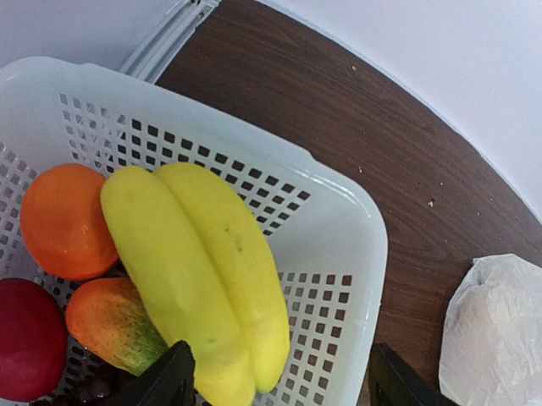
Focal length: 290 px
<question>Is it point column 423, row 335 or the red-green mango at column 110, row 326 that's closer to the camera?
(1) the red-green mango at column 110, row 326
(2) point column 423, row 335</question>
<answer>1</answer>
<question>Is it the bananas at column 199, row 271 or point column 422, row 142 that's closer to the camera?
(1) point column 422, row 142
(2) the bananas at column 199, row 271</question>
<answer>2</answer>
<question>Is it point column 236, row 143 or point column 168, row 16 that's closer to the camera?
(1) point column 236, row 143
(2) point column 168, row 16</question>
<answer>1</answer>
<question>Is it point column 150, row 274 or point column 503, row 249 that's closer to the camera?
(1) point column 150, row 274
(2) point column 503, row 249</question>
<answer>1</answer>
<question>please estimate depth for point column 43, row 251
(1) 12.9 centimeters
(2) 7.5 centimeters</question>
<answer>1</answer>
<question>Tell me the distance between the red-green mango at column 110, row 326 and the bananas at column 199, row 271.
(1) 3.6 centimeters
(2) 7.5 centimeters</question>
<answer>2</answer>
